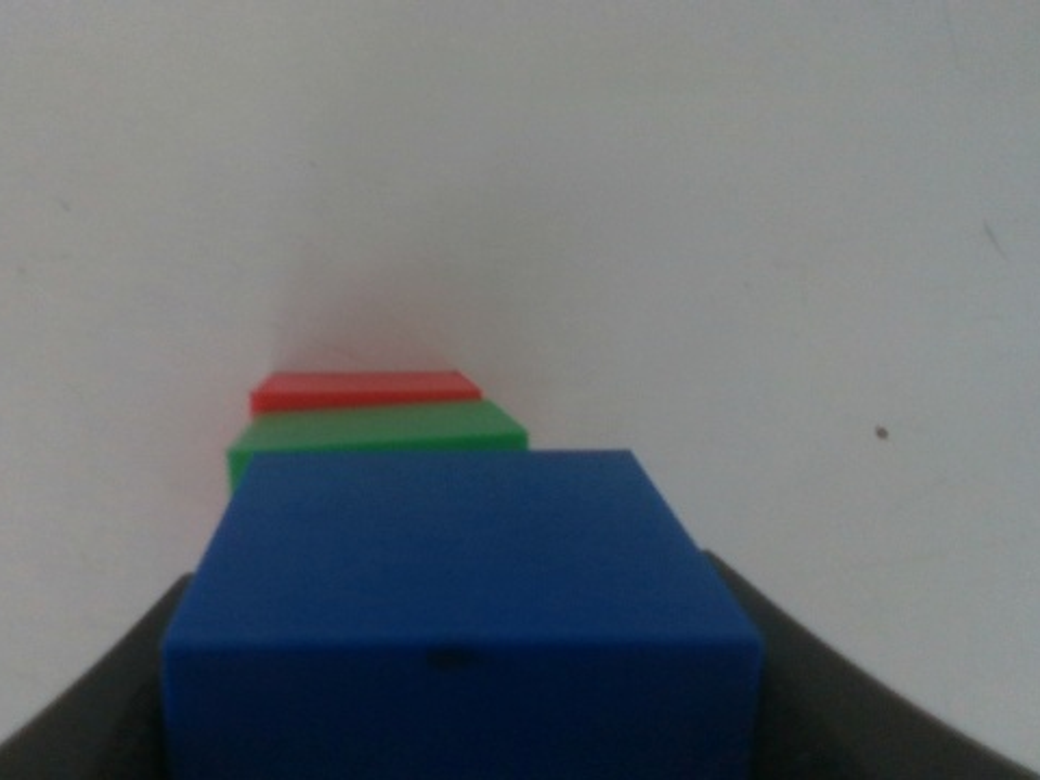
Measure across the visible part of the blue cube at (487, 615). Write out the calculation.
Real span ≈ 5.8 cm
Endpoints: (174, 615), (744, 615)
Span in pixels = 744 − 174 = 570 px
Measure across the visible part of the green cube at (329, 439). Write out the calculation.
Real span ≈ 6.9 cm
Endpoints: (228, 453), (508, 417)
Span in pixels = √((508 − 228)² + (453 − 417)²) = 282 px
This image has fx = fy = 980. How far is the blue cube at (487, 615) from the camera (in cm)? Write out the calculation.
Distance from the camera = focal length × real span / span in pixels = 980 × 5.8 / 570 = 10.0 cm
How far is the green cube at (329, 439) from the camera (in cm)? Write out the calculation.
Distance from the camera = focal length × real span / span in pixels = 980 × 6.9 / 282 = 24.0 cm
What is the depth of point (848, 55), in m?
0.257
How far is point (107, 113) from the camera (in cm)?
24.4
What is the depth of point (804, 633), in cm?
9.6
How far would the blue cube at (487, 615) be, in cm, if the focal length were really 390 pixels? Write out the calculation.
Distance from the camera = focal length × real span / span in pixels = 390 × 5.8 / 570 = 4.0 cm
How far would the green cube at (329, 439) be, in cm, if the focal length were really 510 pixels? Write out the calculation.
Distance from the camera = focal length × real span / span in pixels = 510 × 6.9 / 282 = 12.5 cm
